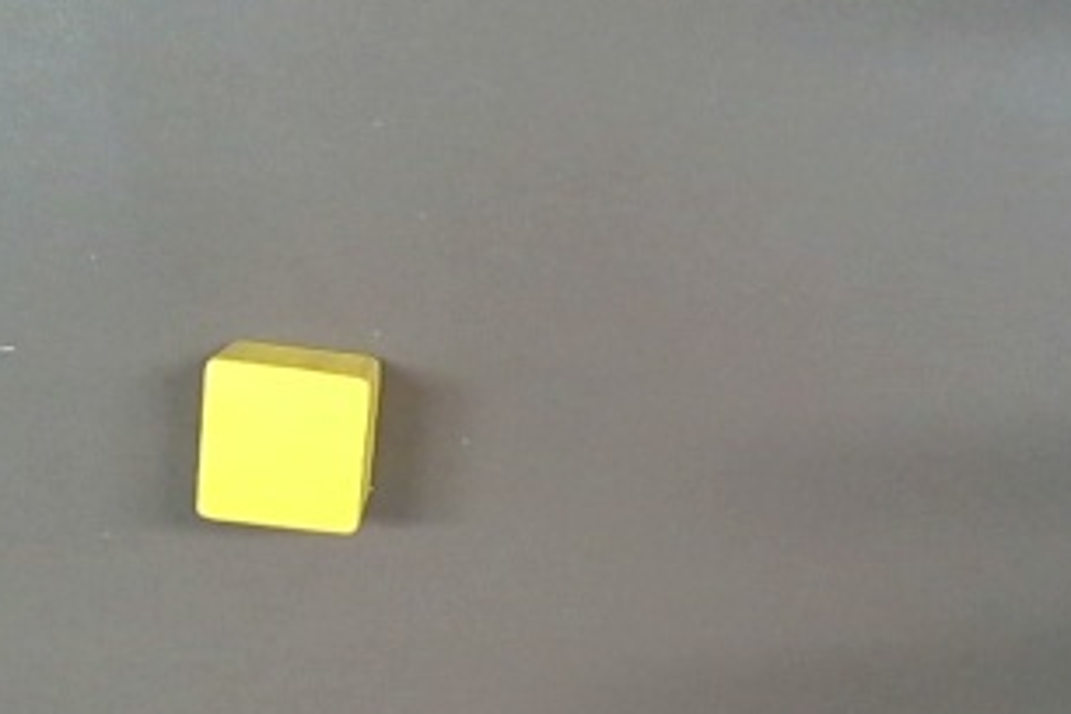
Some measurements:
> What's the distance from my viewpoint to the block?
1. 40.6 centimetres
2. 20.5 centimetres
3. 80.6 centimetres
1. 40.6 centimetres
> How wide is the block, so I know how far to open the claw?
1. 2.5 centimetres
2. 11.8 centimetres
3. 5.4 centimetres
3. 5.4 centimetres
